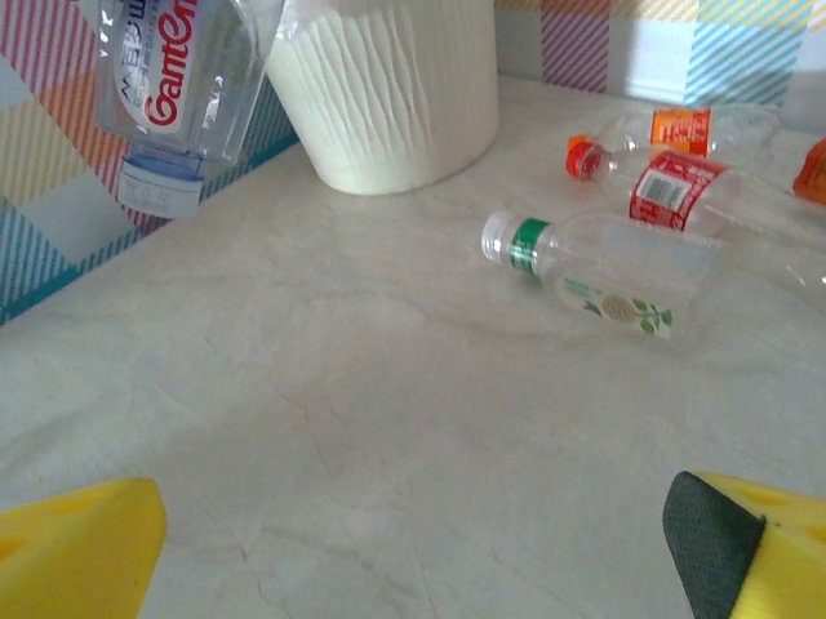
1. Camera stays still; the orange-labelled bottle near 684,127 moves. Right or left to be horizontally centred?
left
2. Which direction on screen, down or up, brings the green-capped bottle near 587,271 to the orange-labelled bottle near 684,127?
up
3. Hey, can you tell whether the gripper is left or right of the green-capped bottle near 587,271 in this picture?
left
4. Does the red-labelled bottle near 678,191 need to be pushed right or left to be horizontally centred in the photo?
left
